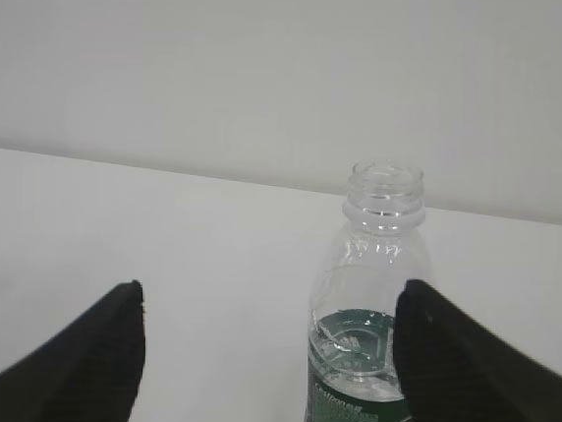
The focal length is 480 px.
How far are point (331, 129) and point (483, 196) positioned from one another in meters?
0.18

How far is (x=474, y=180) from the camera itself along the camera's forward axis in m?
0.52

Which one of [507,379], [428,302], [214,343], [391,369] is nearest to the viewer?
[507,379]

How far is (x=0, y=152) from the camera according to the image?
2.120ft

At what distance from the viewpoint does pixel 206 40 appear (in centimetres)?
50.8

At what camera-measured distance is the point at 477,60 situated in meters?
0.46

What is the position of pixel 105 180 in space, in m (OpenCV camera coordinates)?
(-0.212, -0.037, 0.578)

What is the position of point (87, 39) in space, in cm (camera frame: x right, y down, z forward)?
(-21.9, -19.4, 54.0)

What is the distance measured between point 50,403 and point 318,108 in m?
0.47

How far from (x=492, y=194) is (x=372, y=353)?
14.64 inches

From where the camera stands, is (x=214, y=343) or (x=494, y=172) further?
(x=494, y=172)

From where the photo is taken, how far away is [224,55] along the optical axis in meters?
0.51

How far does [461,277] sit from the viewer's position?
41.6cm

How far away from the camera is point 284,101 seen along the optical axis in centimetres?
52.3

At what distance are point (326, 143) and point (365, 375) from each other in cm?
35.8

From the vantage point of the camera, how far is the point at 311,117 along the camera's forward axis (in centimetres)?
52.4

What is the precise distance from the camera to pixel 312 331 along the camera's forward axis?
0.722 ft

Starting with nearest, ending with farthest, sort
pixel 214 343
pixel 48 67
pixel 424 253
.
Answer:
pixel 214 343 → pixel 424 253 → pixel 48 67

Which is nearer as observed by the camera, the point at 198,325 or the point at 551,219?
the point at 198,325

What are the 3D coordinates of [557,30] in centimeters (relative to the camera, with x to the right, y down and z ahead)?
(24.3, -15.9, 42.9)

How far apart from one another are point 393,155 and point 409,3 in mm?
154

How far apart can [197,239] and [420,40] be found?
285mm
